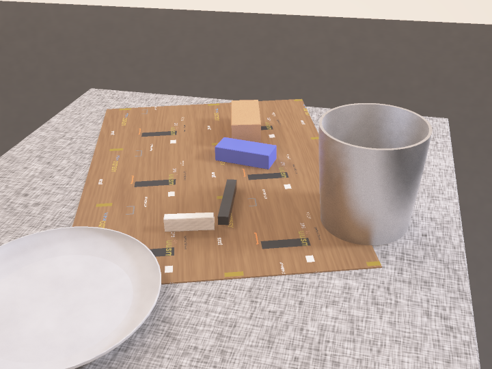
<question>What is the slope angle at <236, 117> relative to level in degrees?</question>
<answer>0 deg</answer>
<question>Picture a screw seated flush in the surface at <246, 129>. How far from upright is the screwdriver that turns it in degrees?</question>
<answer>90 deg</answer>
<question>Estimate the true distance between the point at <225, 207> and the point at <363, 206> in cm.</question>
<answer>19.7 centimetres</answer>
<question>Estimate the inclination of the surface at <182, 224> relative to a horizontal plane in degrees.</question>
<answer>90 deg</answer>
